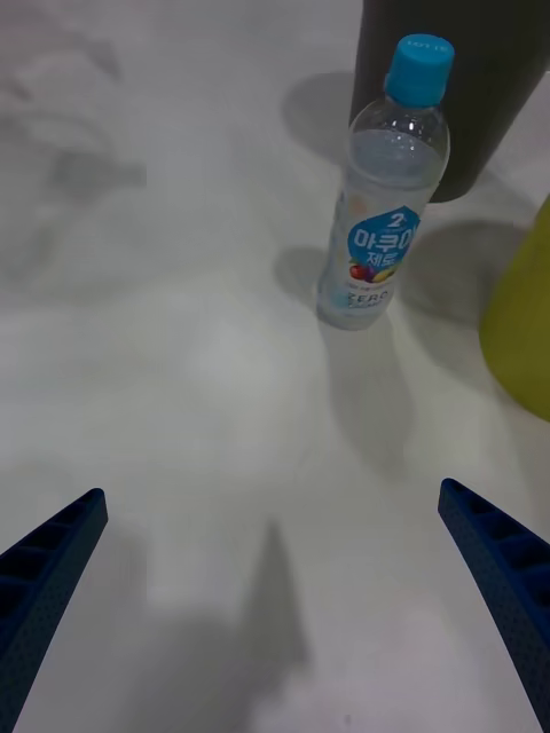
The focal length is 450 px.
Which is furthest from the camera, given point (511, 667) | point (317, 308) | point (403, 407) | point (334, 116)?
point (334, 116)

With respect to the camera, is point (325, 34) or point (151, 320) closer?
point (151, 320)

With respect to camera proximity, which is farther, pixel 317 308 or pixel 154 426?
pixel 317 308

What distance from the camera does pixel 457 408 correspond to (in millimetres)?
364

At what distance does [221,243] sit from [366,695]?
37.4cm

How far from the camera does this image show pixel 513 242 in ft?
1.54

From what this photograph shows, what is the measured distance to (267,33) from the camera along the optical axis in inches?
26.21

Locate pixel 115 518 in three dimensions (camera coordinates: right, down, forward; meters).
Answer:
(-0.103, 0.098, 0.297)

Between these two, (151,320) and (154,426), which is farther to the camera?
(151,320)

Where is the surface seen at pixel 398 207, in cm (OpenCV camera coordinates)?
(8.0, -10.1, 27.9)

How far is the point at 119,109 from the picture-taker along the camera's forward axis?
1.763 feet

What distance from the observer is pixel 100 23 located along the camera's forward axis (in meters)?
0.64

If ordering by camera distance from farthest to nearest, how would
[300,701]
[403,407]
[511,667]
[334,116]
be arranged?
[334,116] → [403,407] → [511,667] → [300,701]

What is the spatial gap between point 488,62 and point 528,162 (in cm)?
23.4

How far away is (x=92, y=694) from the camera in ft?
0.81

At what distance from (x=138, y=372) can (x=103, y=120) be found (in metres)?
0.35

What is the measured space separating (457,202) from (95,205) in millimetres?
387

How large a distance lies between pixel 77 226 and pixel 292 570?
1.196ft

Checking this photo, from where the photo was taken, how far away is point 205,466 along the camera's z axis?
1.050 ft

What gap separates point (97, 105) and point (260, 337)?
385 mm

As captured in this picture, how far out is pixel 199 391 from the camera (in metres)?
0.35

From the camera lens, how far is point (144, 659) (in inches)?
10.12

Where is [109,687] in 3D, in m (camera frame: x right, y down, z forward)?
(-0.090, 0.178, 0.249)
